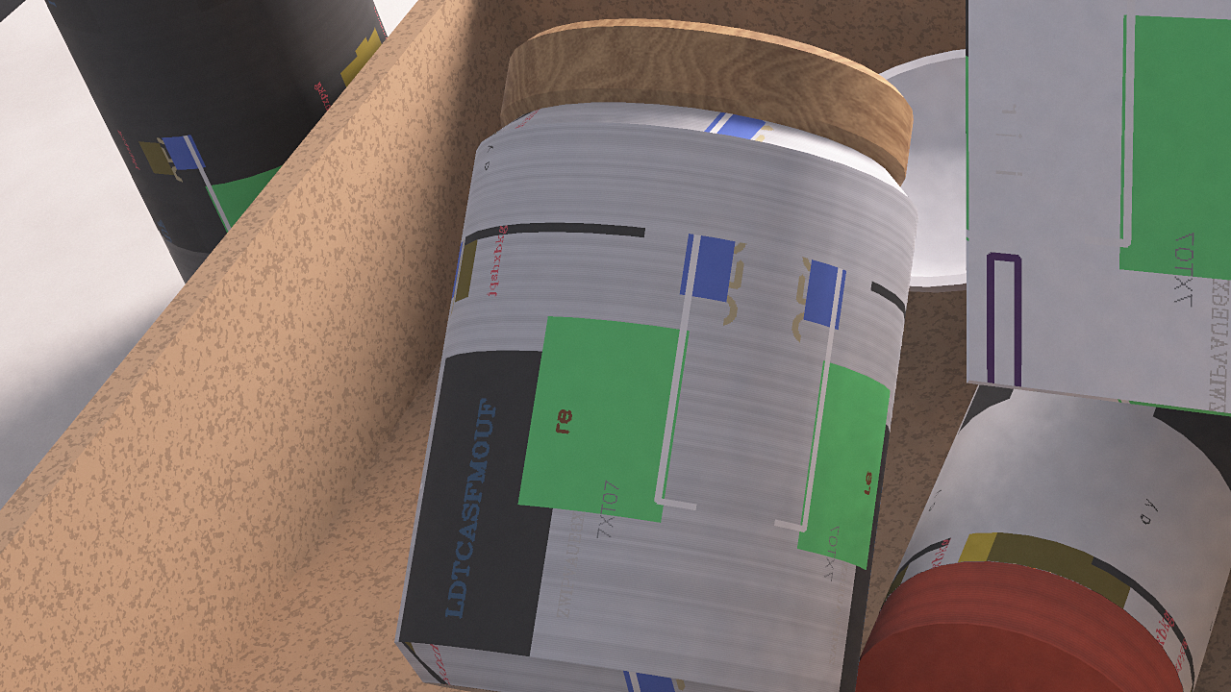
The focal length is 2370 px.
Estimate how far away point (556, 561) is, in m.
0.380
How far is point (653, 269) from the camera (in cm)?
38.6
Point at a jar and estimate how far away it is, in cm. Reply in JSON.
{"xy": [665, 370], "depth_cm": 38.3}
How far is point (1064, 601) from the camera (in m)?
0.400
